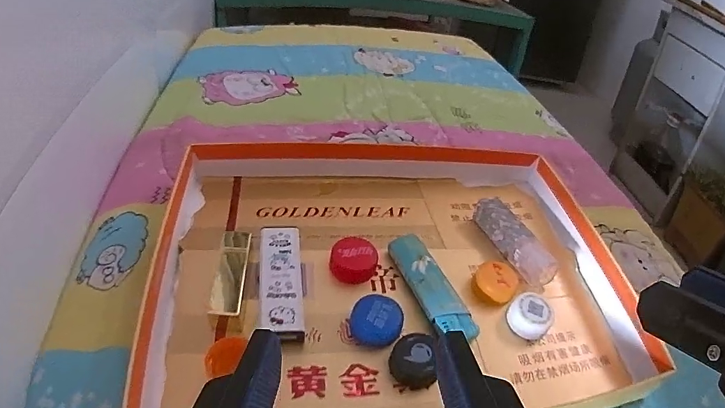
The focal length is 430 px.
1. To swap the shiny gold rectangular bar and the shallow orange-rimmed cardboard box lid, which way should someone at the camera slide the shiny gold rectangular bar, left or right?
right
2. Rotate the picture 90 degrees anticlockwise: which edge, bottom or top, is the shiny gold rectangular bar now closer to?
bottom
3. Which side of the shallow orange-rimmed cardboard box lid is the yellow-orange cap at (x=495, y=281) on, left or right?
right
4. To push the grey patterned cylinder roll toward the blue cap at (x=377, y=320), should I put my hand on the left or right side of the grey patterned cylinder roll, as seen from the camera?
right
